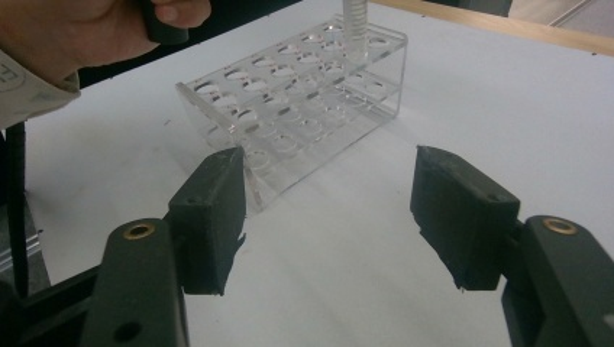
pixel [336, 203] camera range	22 cm.
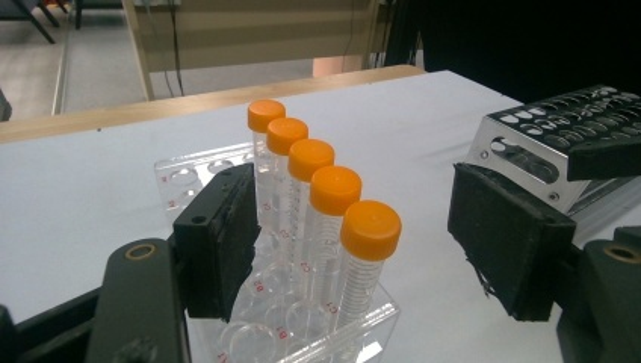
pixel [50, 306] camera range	21 cm.
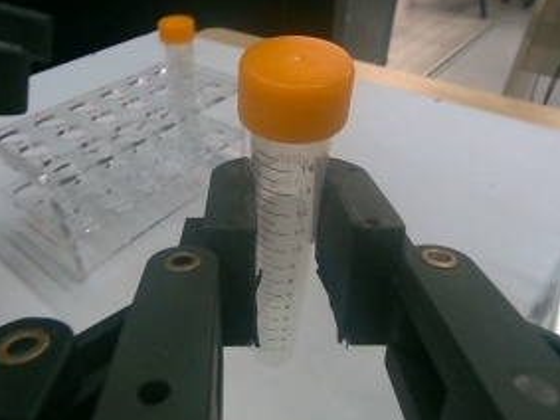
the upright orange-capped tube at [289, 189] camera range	9 cm.
